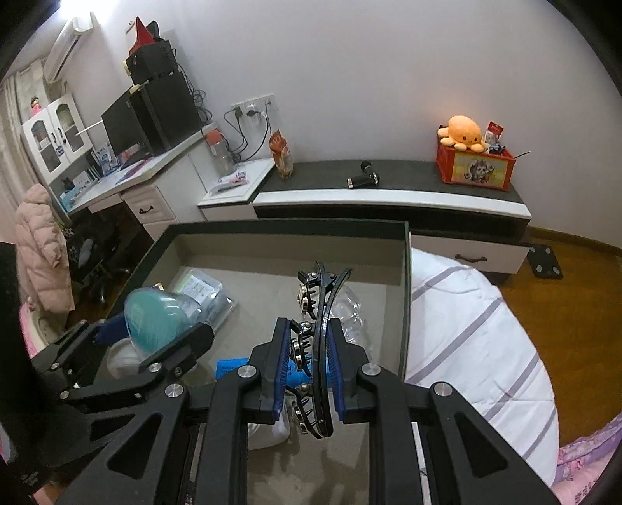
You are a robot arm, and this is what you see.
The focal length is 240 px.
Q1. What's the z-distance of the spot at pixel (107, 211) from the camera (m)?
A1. 1.435 m

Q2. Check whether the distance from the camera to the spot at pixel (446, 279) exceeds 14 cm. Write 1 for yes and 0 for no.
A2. 1

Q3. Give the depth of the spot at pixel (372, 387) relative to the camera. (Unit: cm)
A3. 6.9 cm

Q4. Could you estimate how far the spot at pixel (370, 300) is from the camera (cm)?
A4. 20.5 cm

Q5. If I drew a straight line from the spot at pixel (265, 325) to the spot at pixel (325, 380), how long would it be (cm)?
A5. 12.7 cm

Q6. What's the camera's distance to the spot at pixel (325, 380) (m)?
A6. 0.094 m

